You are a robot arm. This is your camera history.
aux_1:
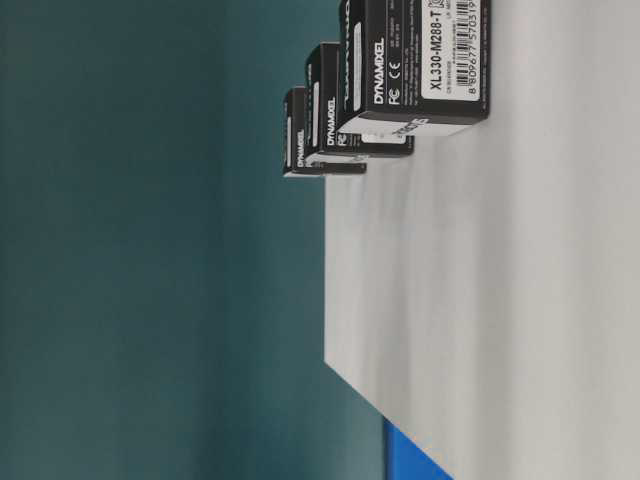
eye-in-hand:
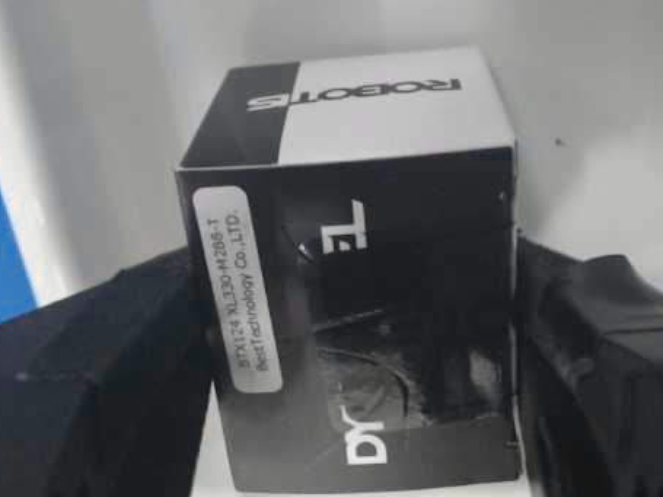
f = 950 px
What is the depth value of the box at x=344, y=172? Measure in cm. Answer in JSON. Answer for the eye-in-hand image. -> {"answer_cm": 13.0}
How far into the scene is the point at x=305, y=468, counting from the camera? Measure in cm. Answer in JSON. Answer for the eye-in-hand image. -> {"answer_cm": 15.4}
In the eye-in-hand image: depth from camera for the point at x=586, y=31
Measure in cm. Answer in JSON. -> {"answer_cm": 17.6}
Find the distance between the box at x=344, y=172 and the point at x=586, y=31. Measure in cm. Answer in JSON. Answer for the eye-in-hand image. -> {"answer_cm": 7.2}
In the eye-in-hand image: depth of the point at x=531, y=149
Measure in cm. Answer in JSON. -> {"answer_cm": 18.7}
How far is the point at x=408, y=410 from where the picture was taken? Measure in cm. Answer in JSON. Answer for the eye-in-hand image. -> {"answer_cm": 14.8}
